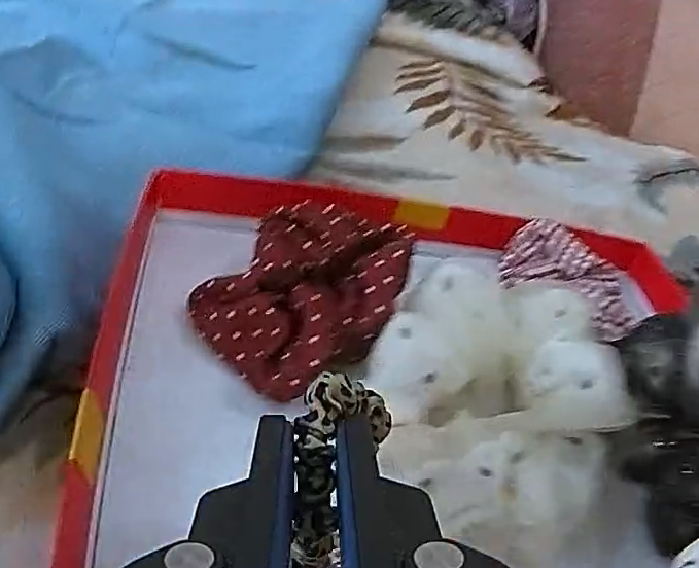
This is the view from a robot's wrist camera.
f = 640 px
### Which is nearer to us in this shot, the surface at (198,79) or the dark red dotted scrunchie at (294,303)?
The dark red dotted scrunchie at (294,303)

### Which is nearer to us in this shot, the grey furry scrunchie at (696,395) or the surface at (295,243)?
The grey furry scrunchie at (696,395)

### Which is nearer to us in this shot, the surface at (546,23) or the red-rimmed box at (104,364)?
The red-rimmed box at (104,364)

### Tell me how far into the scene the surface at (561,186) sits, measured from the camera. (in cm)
Approximately 41.9 centimeters

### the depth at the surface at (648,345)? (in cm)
Approximately 21.6 centimeters

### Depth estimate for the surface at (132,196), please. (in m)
Approximately 0.280 meters

